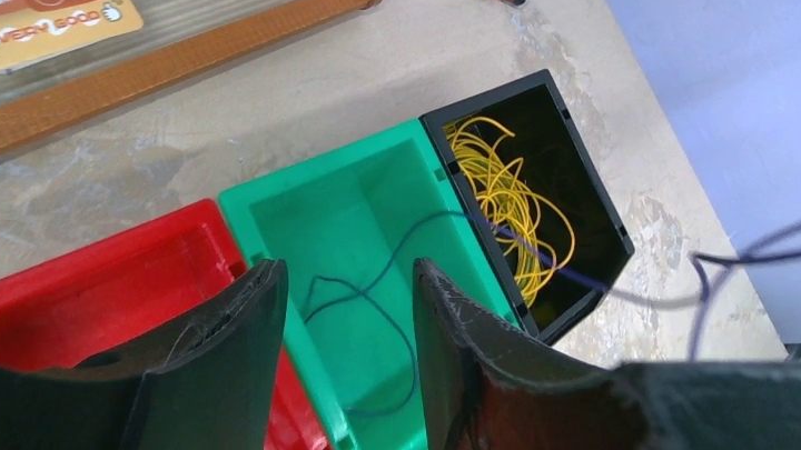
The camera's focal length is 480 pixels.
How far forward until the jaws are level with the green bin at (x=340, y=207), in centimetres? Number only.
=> 12
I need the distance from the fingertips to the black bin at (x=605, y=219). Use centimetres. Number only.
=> 25
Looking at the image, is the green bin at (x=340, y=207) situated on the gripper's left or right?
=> left
